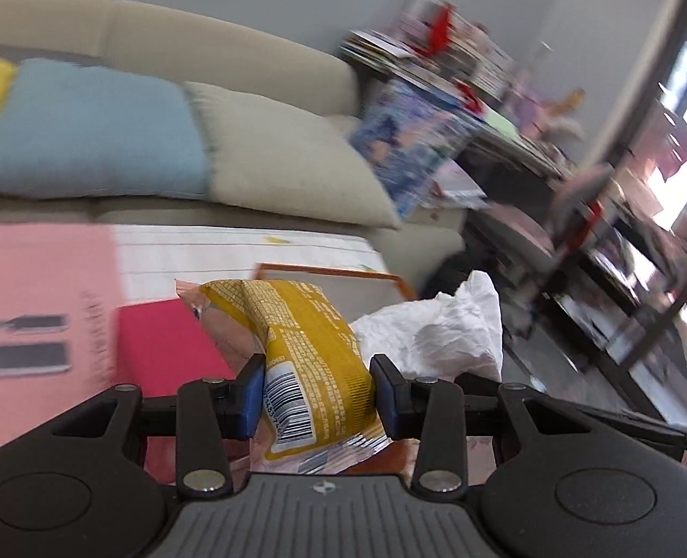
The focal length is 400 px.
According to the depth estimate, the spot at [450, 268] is 1.108 m from the camera.
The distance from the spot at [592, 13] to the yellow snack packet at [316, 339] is 2.546 m.
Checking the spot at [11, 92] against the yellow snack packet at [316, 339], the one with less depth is the yellow snack packet at [316, 339].
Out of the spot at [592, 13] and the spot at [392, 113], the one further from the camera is the spot at [592, 13].
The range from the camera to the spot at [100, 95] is 0.572 m.
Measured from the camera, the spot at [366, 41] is 1.387 m away.
